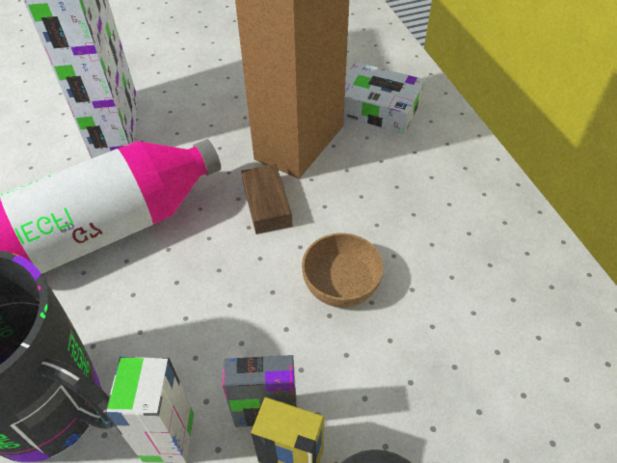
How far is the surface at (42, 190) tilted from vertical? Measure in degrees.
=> 89 deg
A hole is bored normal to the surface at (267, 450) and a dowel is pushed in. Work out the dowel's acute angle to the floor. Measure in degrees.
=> 0 deg
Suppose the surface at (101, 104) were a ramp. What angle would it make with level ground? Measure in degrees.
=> 90 deg
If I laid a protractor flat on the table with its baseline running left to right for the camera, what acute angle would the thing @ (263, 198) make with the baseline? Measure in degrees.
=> 76 deg
